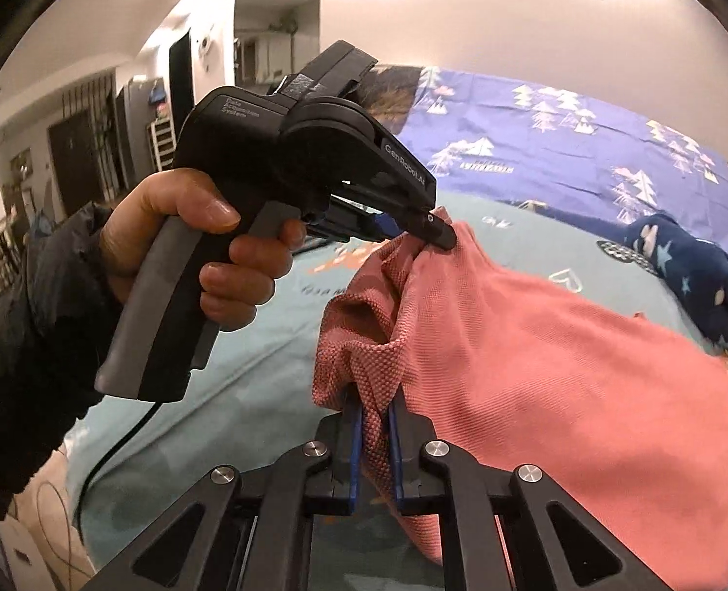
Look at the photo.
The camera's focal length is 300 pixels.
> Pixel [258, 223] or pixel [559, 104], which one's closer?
pixel [258, 223]
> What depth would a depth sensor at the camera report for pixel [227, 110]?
3.2 inches
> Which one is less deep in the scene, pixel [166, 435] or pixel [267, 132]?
pixel [267, 132]
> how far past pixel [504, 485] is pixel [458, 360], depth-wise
3.4 inches
